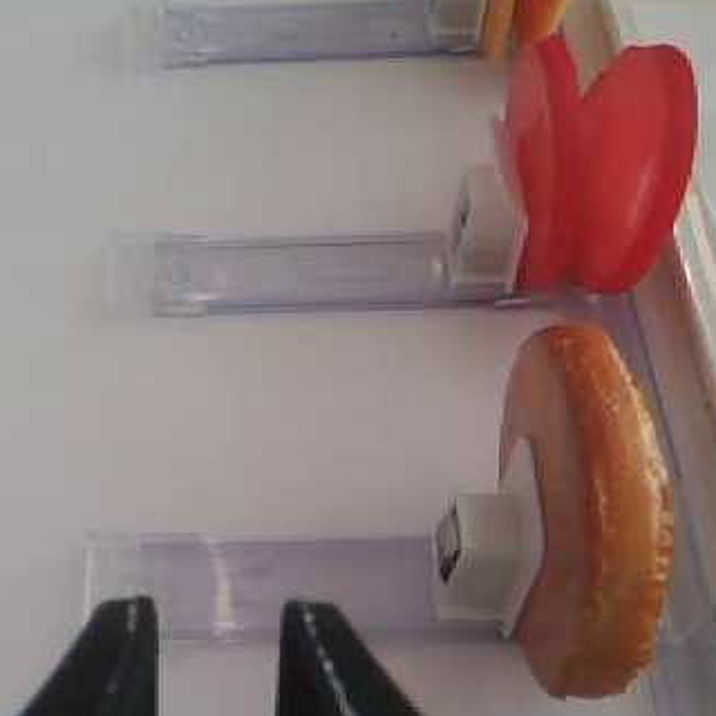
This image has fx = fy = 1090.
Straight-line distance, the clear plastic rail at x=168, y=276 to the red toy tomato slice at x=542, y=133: 141 mm.
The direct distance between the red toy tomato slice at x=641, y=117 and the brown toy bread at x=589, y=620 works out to 168 mm.
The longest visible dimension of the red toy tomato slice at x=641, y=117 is 74 mm.
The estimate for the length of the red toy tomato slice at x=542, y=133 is 79 mm.
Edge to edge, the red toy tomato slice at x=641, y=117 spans 30 mm.
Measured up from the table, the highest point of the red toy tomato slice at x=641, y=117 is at 85 mm.
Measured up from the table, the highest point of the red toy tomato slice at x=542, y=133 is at 80 mm.
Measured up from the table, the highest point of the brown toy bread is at 101 mm.
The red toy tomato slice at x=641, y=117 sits 339 mm from the camera.
